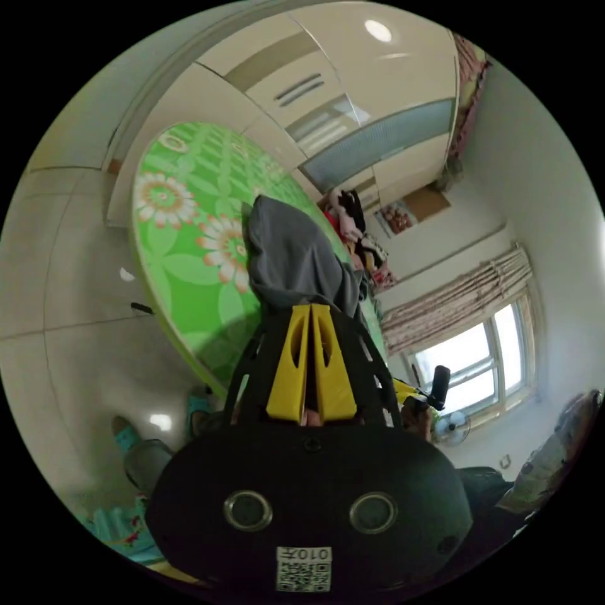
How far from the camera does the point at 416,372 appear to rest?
7.996ft

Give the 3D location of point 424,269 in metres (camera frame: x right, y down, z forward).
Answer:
(1.781, -0.585, 2.225)

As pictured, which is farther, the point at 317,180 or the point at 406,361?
the point at 406,361

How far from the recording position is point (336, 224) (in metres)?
1.562

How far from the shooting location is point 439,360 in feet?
7.895

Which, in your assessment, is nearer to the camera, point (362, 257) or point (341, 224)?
point (341, 224)

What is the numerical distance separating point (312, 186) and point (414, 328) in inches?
84.35

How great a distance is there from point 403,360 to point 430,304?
0.958 metres

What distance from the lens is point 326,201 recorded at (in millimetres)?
1598

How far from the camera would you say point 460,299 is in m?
1.755

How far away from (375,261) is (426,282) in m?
0.839

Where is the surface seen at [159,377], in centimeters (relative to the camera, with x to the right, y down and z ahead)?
(-80.7, 37.9, 74.9)

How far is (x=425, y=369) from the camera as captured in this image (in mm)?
2519

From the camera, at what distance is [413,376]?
93.69 inches

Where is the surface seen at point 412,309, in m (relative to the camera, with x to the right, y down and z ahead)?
(1.490, 0.000, 2.167)

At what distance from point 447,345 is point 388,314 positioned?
1.265 meters

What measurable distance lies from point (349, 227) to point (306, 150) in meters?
0.767

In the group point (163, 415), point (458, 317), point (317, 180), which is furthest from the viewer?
point (458, 317)

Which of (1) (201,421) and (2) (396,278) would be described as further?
(2) (396,278)

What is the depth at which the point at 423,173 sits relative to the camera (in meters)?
1.532

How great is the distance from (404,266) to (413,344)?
1.151m

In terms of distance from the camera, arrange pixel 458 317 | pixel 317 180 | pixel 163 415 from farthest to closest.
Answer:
pixel 458 317 > pixel 317 180 > pixel 163 415

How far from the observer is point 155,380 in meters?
0.724
